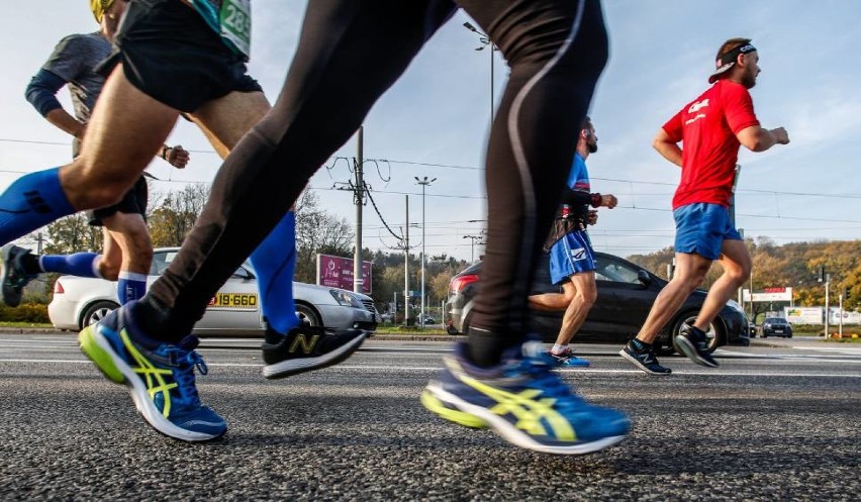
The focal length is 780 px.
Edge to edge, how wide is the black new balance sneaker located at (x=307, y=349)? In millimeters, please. 126mm.
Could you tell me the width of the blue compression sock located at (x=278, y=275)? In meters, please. 0.106m.
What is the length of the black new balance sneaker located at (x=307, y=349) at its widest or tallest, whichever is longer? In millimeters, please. 288mm.
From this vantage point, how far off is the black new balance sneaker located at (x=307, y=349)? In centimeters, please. 211.7cm.
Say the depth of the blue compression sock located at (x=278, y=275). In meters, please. 2.327m.
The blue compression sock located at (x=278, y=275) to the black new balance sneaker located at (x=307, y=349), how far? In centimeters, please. 31.2cm.
